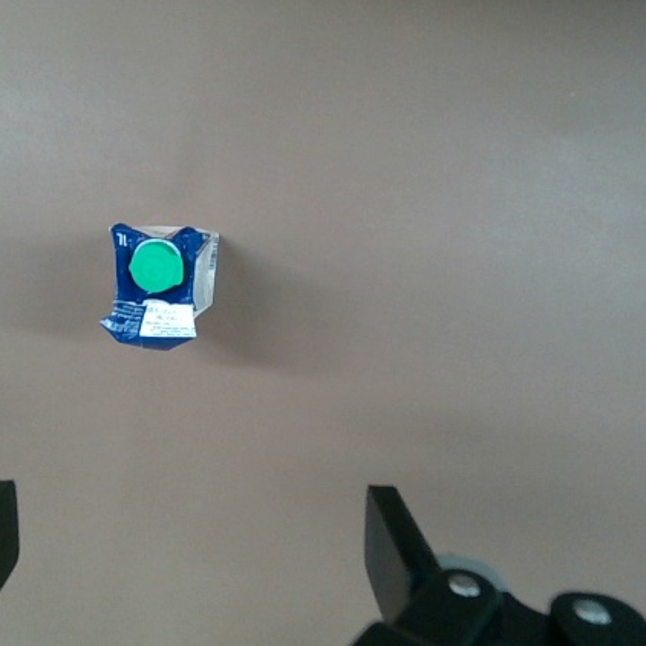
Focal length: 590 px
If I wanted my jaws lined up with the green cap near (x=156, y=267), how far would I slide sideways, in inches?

I'd say 1.5 in to the left.

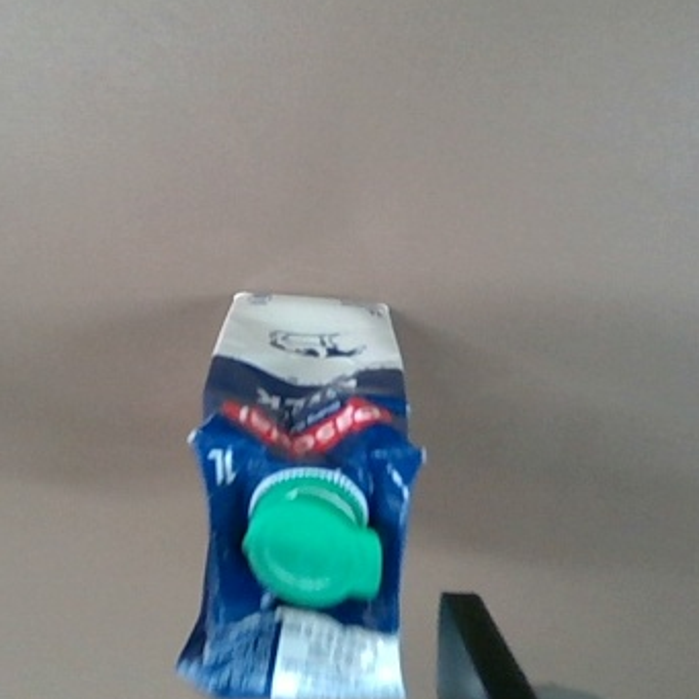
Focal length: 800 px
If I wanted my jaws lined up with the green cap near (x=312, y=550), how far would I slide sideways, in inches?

I'd say 0.9 in to the right.

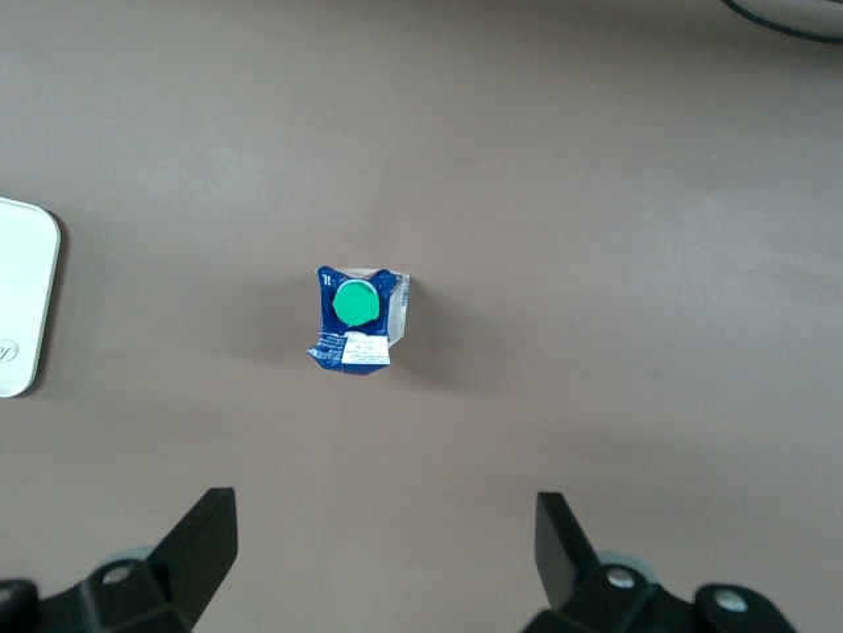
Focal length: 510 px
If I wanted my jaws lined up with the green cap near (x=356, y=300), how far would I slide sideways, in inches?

I'd say 1.5 in to the left.

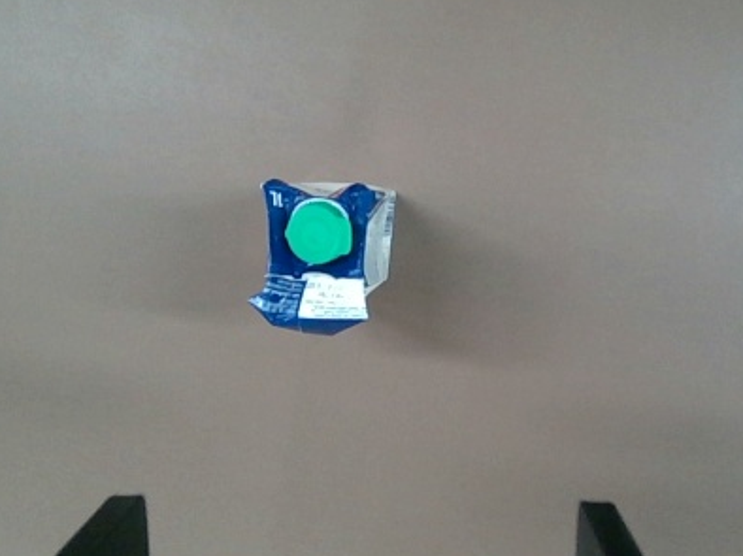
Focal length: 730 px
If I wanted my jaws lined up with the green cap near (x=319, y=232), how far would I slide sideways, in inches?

I'd say 1.5 in to the left.

